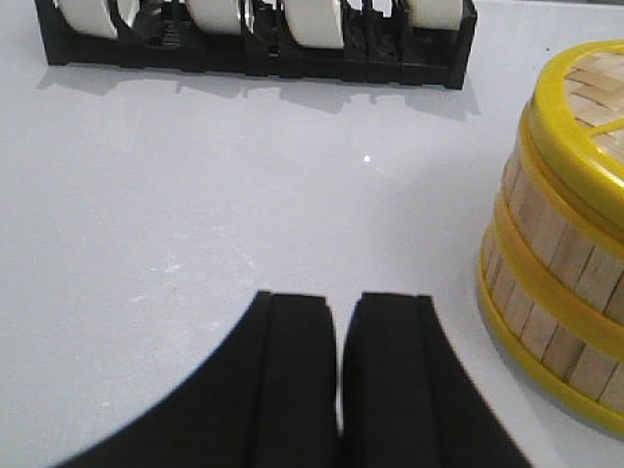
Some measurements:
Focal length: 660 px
| the spot at pixel (256, 53) vs the spot at pixel (581, 449) farther | The spot at pixel (256, 53) |
| the spot at pixel (550, 370) rearward offset from the spot at pixel (459, 392) | 294 millimeters |
| lens-to-spot at pixel (140, 366) distance | 394 millimeters |
